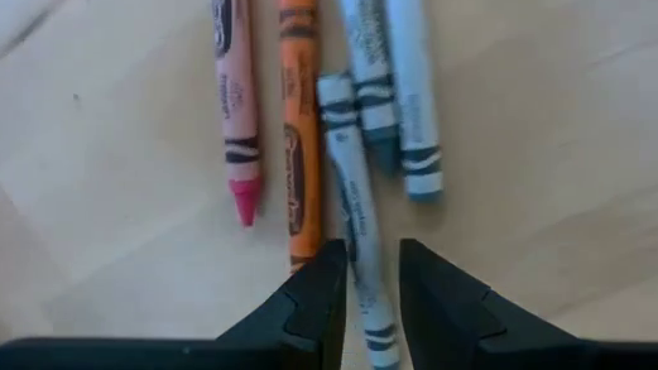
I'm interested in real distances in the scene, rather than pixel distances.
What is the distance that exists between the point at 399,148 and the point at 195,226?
2.48 inches

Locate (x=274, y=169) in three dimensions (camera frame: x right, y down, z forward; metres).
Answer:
(-0.014, -0.004, 0.110)

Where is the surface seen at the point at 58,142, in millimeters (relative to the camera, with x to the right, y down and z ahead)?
(-80, -13, 122)

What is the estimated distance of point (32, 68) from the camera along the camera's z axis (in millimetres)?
118

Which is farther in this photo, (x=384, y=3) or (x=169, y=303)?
(x=169, y=303)

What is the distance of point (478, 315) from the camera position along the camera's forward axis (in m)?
0.06

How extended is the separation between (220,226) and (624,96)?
0.11 meters

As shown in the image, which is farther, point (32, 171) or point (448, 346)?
point (32, 171)

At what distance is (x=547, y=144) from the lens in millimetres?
95

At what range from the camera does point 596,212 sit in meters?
0.10

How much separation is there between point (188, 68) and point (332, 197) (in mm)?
51

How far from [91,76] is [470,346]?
0.12m

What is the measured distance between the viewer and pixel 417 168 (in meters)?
0.10

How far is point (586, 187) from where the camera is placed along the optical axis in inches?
3.75

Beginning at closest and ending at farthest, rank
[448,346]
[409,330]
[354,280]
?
[448,346]
[409,330]
[354,280]

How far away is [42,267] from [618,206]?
0.17 m

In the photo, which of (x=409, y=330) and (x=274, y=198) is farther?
(x=274, y=198)

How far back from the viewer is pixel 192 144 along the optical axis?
0.371ft

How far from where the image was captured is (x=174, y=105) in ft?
0.36

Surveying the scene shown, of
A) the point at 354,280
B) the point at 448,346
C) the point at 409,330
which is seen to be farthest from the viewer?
the point at 354,280

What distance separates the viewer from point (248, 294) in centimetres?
12.2

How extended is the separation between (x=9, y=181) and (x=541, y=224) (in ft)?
0.51

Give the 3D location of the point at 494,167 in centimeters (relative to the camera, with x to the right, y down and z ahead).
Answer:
(4.0, -0.4, 9.9)
